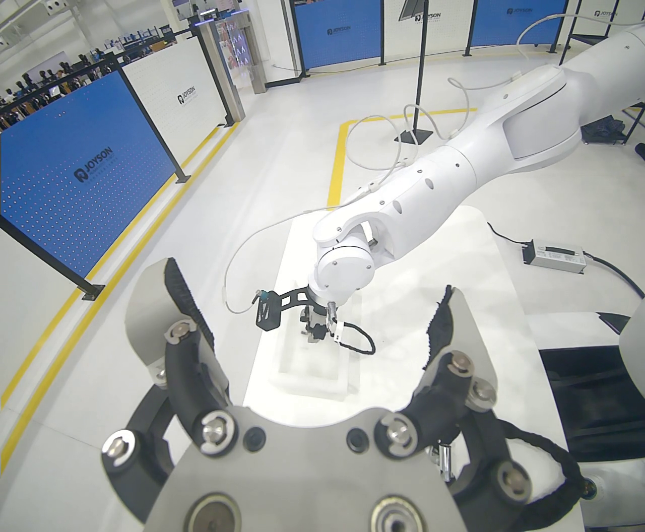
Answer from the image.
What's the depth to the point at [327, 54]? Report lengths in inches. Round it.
Estimated at 164 in.
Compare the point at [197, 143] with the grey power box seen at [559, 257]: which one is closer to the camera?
the grey power box seen at [559, 257]
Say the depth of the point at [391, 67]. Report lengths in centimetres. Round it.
It's roughly 394 cm from the lens.
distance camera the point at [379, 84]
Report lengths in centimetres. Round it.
It's 347 cm away.
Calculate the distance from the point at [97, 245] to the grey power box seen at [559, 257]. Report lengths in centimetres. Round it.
About 300 cm, straight-line.
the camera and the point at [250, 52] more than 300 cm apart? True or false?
true
